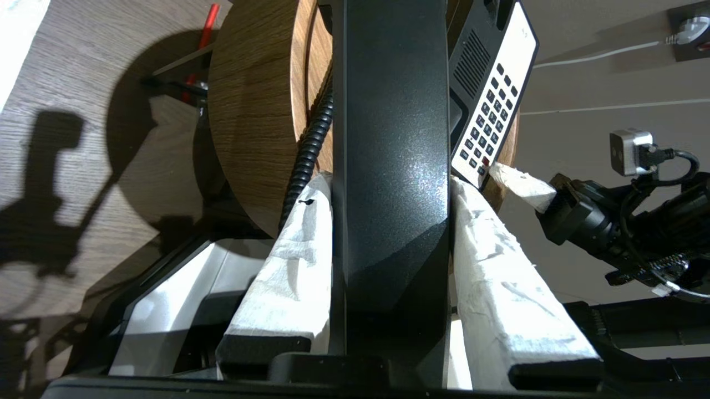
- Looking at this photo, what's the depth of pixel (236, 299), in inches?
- Looks like 25.0 in.
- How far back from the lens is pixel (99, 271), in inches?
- About 26.9 in.
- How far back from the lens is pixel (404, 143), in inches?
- About 3.7 in.
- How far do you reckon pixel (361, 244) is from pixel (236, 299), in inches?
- I get 23.8 in.
